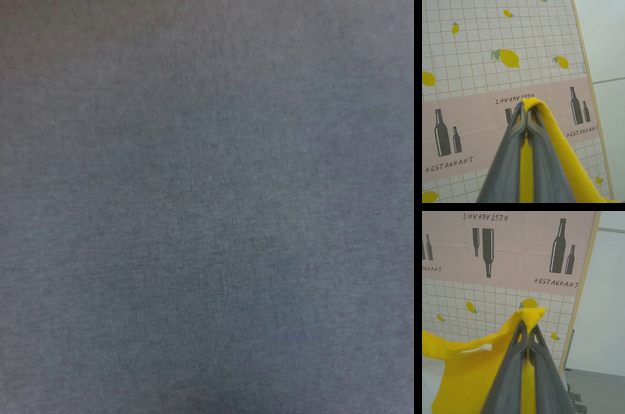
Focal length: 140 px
What's the distance to the lemon-and-bottle backdrop at [425, 70] from the camera position? (in cm) Number only. 51.0
What's the distance to the screen at [453, 56] from the camera position? (in cm) Number only. 53.9
What's the distance to the point at [475, 123] from the camera position? (in cm) Number only. 54.6
What's the distance to the point at [426, 122] from the camera position? (in cm) Number only. 50.1
